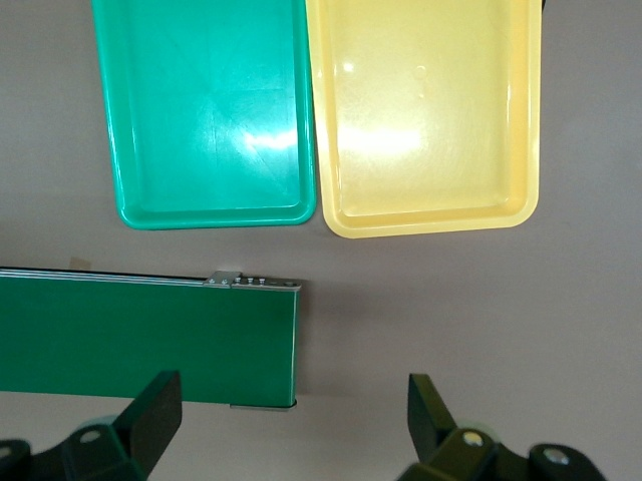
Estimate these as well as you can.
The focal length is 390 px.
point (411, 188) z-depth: 49.9 centimeters
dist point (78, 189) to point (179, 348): 25.2 centimeters
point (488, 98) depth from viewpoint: 47.8 centimeters
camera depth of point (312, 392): 54.9 centimeters
